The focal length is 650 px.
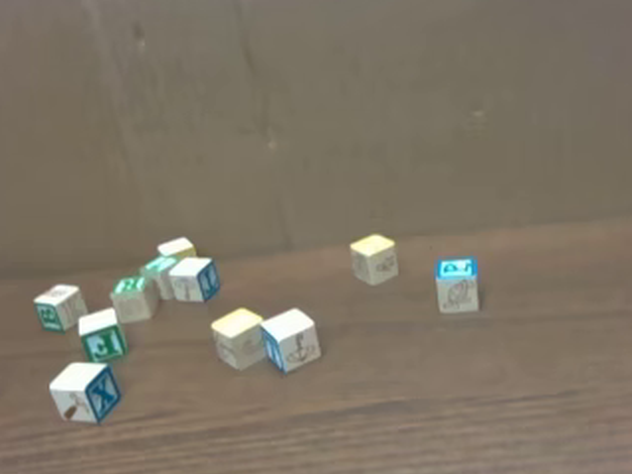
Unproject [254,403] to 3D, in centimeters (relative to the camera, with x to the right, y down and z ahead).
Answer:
(-4.1, 11.2, 42.8)

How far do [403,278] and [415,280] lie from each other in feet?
0.040

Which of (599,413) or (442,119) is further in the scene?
(442,119)

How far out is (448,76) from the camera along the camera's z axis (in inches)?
22.36

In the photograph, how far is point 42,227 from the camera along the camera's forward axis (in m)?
0.716

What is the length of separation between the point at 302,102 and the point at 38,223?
1.090ft

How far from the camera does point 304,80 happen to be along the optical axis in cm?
59.2

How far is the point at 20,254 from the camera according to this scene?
0.739 m

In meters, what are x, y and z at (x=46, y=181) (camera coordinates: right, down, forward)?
(-0.285, -0.058, 0.689)

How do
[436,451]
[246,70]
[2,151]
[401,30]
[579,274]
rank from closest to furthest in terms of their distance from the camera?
[436,451], [579,274], [401,30], [246,70], [2,151]

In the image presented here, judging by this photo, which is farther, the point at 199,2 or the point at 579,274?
the point at 199,2

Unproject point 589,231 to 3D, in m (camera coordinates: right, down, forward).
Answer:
(0.246, -0.005, 0.572)

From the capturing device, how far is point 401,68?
1.879 ft

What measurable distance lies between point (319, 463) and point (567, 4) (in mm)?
413

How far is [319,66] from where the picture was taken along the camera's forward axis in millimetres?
584

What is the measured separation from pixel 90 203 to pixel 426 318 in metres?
0.394

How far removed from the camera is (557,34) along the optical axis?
53.9 centimetres

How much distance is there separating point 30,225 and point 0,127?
0.359 feet

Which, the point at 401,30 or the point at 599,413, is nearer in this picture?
the point at 599,413

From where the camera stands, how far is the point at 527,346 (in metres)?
0.429

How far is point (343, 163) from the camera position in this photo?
617 millimetres

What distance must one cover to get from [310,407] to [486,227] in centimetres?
29.2

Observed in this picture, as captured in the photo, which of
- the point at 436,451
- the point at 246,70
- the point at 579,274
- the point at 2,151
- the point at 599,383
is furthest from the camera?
the point at 2,151
